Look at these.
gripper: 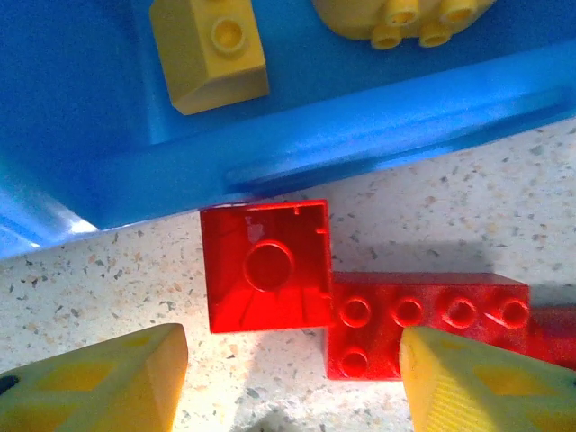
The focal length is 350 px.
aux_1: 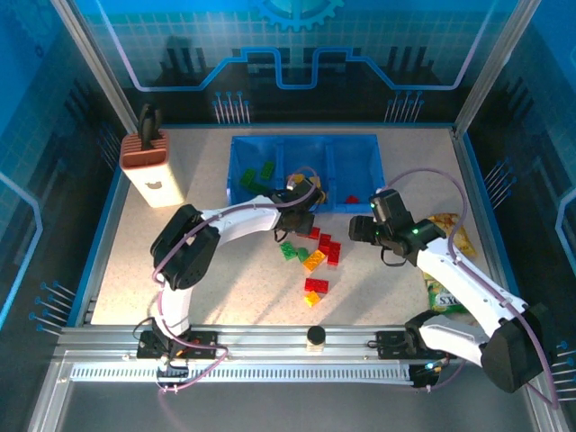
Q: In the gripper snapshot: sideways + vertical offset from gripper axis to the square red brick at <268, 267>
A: left: 0.006 m and up: 0.021 m
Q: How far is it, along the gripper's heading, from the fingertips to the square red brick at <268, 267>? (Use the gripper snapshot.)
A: roughly 0.006 m
